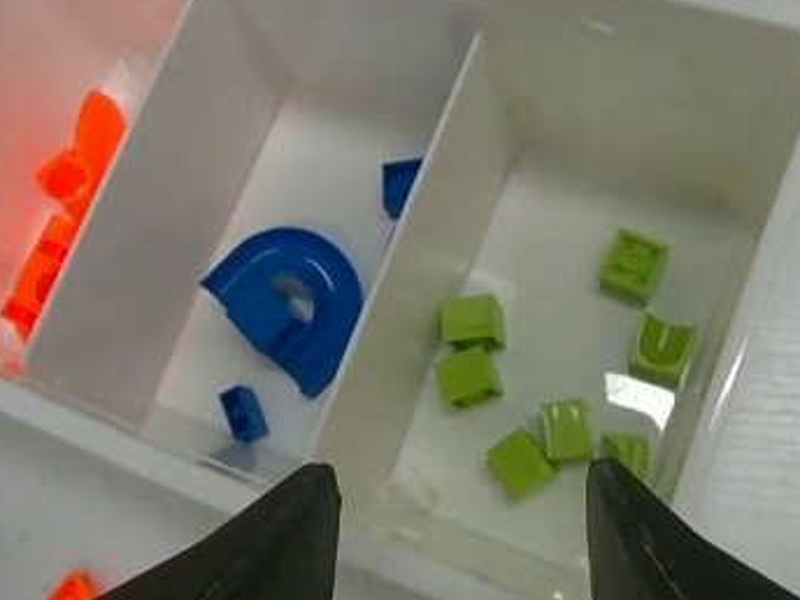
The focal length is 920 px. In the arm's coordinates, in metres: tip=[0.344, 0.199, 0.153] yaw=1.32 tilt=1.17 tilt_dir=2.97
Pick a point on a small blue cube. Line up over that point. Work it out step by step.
Small blue cube: at (243, 408)
Where the gripper would land: (565, 547)
Error right in the picture ≈ -0.097 m
Error up in the picture ≈ 0.044 m
Picture right, in the arm's axes = (cos(yaw), sin(yaw)) = (cos(1.32), sin(1.32)) = (0.248, 0.969)
Picture up, in the arm's axes = (-sin(yaw), cos(yaw)) = (-0.969, 0.248)
Move = error right * picture right + error up * picture up = -0.097 * (0.248, 0.969) + 0.044 * (-0.969, 0.248) = (-0.067, -0.083) m
New position = tip + move = (0.344, 0.199) + (-0.067, -0.083) = (0.277, 0.116) m
Distance to move = sqrt((-0.067)^2 + (-0.083)^2) = 0.107 m
Lined up before moving (within 0.02 m)? 0.107 >= 0.02, so no
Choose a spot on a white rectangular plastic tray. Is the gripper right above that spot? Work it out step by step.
White rectangular plastic tray: at (289, 43)
Where the gripper would land: (565, 547)
Error right in the picture ≈ -0.076 m
Error up in the picture ≈ 0.155 m
Picture right, in the arm's axes = (cos(yaw), sin(yaw)) = (cos(1.32), sin(1.32)) = (0.248, 0.969)
Picture up, in the arm's axes = (-sin(yaw), cos(yaw)) = (-0.969, 0.248)
Move = error right * picture right + error up * picture up = -0.076 * (0.248, 0.969) + 0.155 * (-0.969, 0.248) = (-0.169, -0.035) m
New position = tip + move = (0.344, 0.199) + (-0.169, -0.035) = (0.175, 0.164) m
Distance to move = sqrt((-0.169)^2 + (-0.035)^2) = 0.173 m
Lined up (within 0.02 m)? 0.173 >= 0.02, so no
